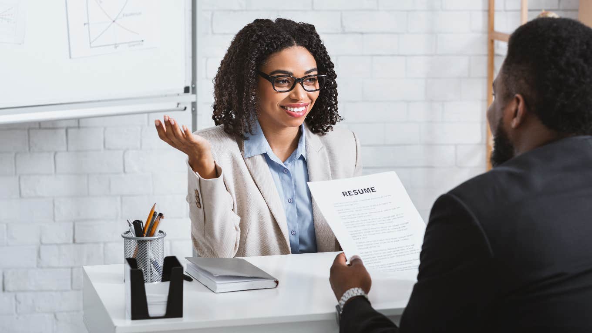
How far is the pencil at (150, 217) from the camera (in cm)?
356.8
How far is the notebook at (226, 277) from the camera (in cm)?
351.2
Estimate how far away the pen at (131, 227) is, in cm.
354.0
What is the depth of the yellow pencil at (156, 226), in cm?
353.8
